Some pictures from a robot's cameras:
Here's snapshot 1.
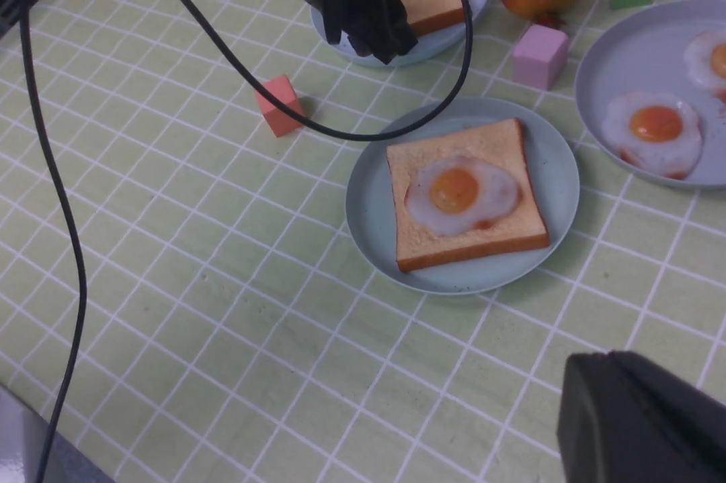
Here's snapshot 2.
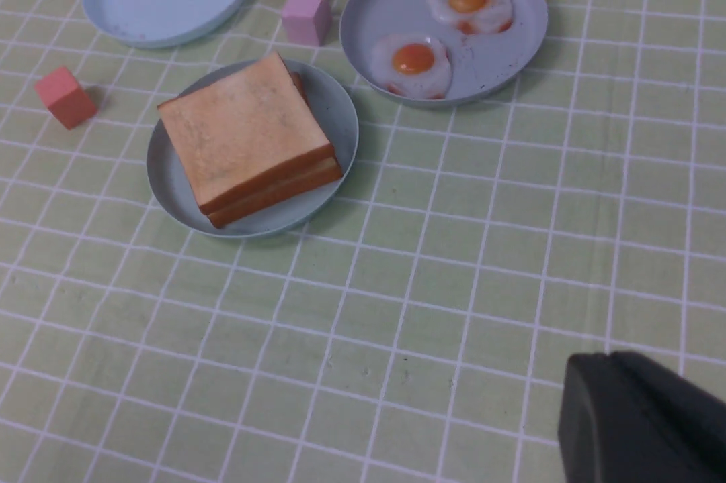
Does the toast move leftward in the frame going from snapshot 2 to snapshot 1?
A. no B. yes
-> A. no
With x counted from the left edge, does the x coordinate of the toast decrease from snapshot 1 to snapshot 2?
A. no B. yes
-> B. yes
